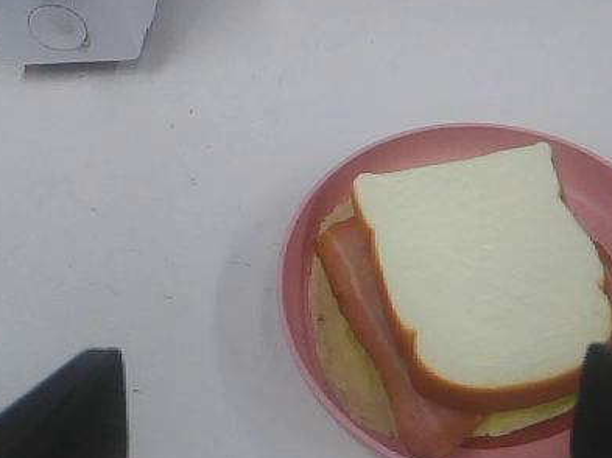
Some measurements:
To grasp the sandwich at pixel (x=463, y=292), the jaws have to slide right.
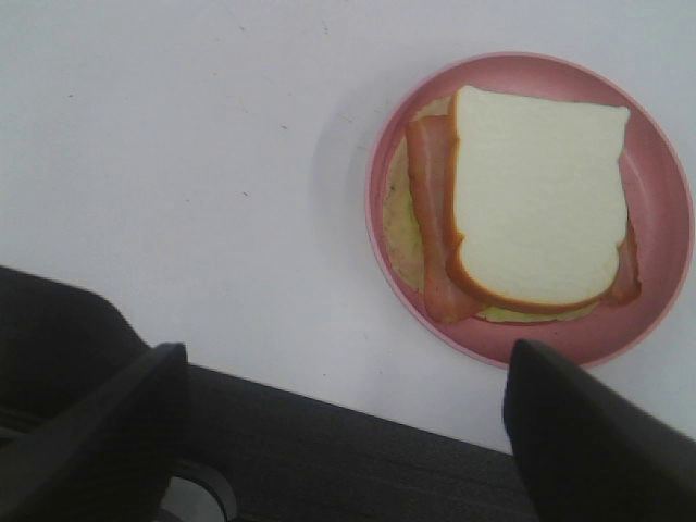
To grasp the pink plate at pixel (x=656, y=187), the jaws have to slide right.
